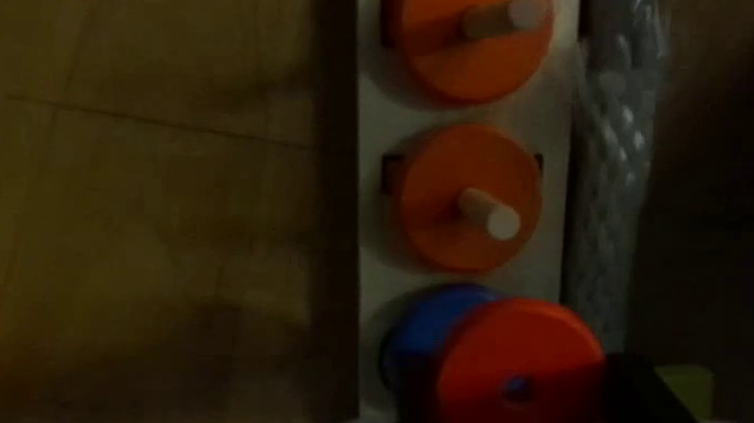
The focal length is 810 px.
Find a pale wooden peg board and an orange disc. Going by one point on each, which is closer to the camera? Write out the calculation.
Pale wooden peg board: pixel (531, 113), depth ≈ 19.6 cm
Orange disc: pixel (521, 363), depth ≈ 16.1 cm
Depths: 16.1 < 19.6
Closer: orange disc
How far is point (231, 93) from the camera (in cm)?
20.2
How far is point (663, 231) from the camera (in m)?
0.221
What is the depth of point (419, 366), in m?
0.167
